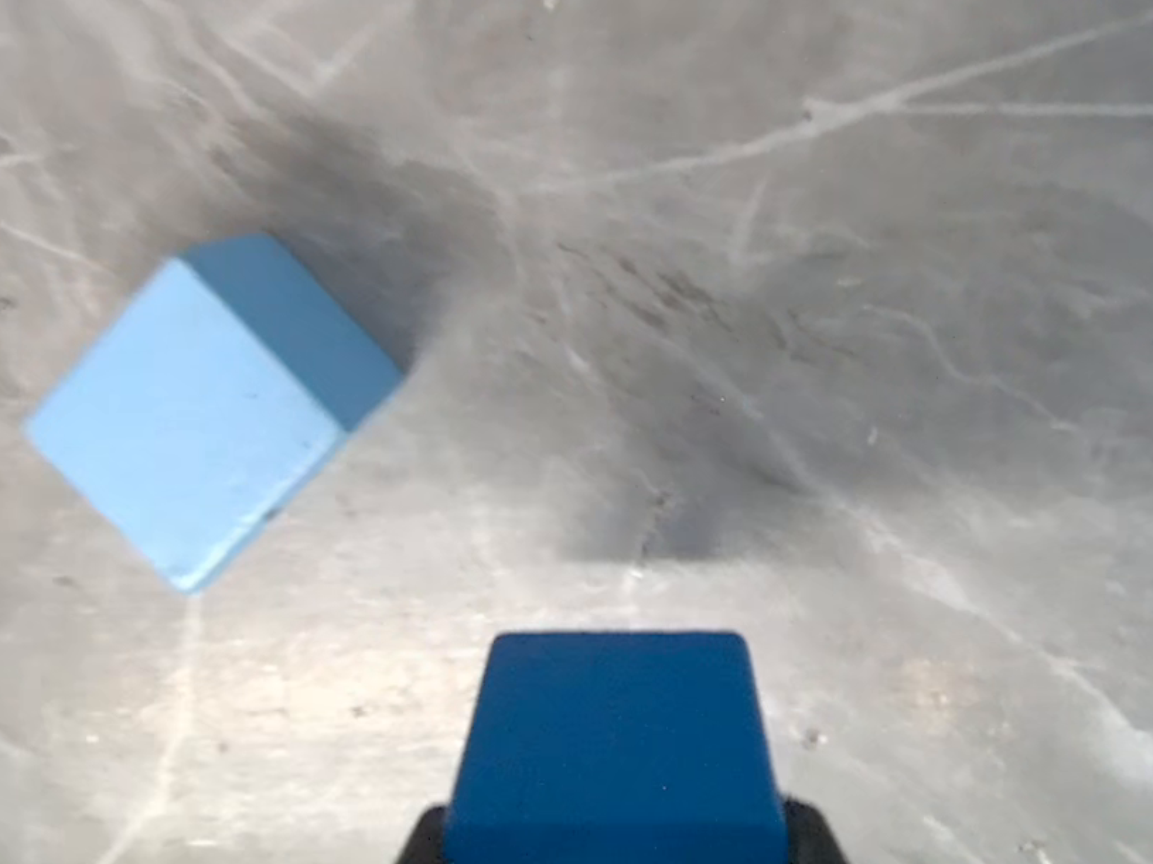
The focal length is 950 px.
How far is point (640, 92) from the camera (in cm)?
13.9
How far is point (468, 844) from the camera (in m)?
0.082
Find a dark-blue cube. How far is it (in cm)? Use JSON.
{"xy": [618, 812], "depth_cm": 8.3}
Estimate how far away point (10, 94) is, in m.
0.142
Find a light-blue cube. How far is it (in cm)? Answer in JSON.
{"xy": [232, 376], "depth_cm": 11.6}
